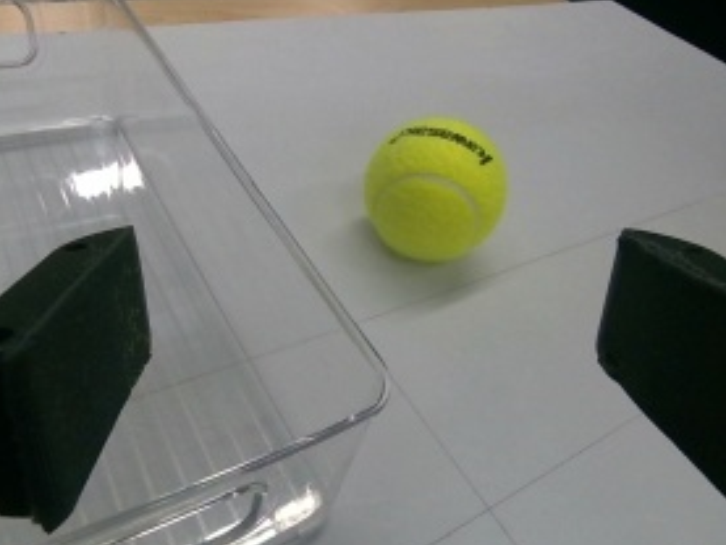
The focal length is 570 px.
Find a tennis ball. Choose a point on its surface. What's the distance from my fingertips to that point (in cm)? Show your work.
Where the fingertips would meet: at (362, 284), depth ≈ 10.8 cm
Tennis ball: at (436, 179), depth ≈ 23.9 cm
Forward = object depth − fingertip depth = 23.9 − 10.8 = 13.1 cm
Right of the fingertips ≈ 3.7 cm
Down from the fingertips ≈ -5.0 cm
Distance = √(forward² + right² + down²) = √(13.1² + 3.7² + (-5.0)²) = 14.5 cm
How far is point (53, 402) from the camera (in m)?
0.072
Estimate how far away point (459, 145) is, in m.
0.243
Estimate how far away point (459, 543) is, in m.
0.191
